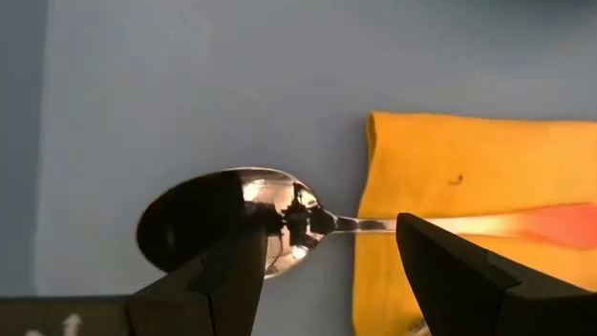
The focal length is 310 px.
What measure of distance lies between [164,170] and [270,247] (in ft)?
0.165

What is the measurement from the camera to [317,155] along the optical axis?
0.131 m

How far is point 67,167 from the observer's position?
11.1 centimetres

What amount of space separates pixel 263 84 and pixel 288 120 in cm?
1.8

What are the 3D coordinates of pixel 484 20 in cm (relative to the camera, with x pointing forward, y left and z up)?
(14.8, -9.0, 7.1)

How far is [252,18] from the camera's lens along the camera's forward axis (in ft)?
0.410

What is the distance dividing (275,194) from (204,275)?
5.7cm

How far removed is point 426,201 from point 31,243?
0.152 metres

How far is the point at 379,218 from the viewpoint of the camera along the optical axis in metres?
0.129

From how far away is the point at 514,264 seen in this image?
0.067m

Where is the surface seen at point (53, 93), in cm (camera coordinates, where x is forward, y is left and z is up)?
(11.0, 8.8, 2.7)

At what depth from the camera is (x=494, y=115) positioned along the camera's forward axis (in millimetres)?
149

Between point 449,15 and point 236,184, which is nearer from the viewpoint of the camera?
point 236,184

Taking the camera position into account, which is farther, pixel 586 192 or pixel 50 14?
pixel 586 192

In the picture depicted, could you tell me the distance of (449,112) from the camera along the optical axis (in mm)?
144

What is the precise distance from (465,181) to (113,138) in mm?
146

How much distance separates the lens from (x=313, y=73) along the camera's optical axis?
0.131 meters

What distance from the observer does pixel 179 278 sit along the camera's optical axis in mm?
64

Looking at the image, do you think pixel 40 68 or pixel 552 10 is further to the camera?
pixel 552 10

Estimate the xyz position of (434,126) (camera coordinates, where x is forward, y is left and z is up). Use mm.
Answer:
(135, -60, 18)

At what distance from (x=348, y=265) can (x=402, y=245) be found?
3.9cm
